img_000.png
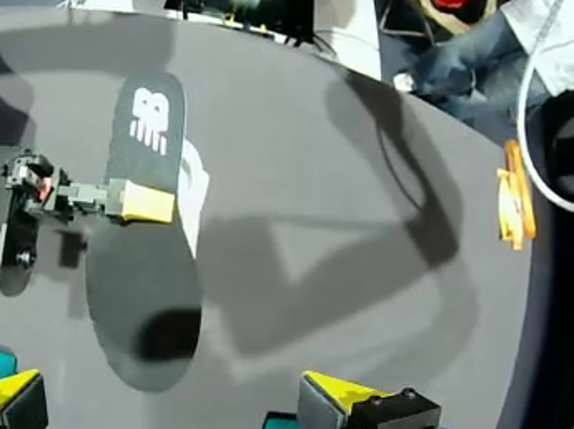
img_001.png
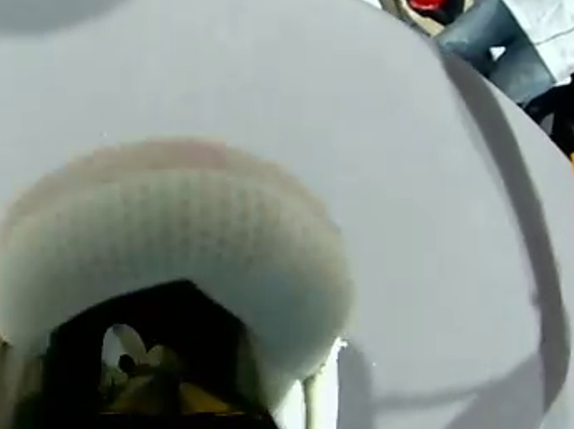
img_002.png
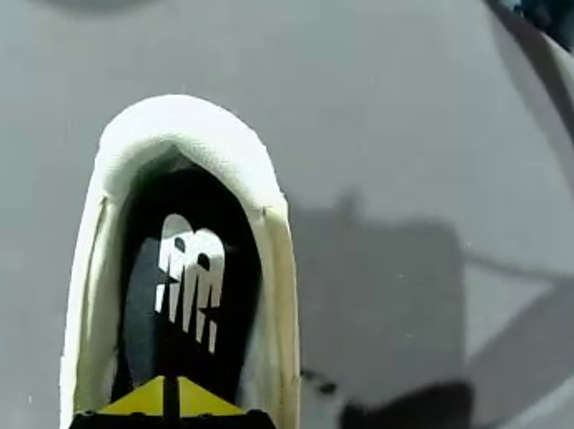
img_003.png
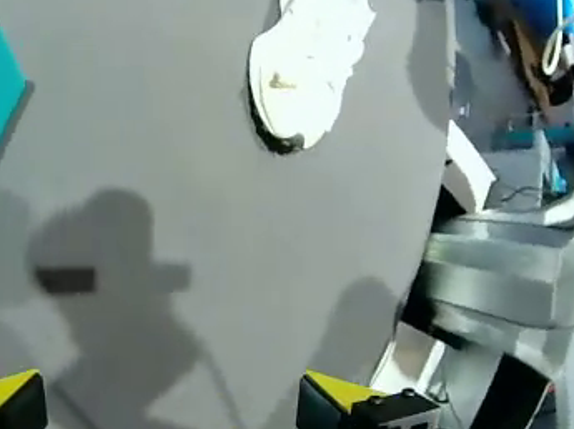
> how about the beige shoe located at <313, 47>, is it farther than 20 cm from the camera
Yes.
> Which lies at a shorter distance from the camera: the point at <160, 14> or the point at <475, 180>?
The point at <160, 14>.
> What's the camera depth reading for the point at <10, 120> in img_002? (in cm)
17.4 cm.
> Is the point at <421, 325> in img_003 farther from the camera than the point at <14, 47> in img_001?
Yes.
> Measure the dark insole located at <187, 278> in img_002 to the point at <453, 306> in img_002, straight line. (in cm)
18.4 cm.
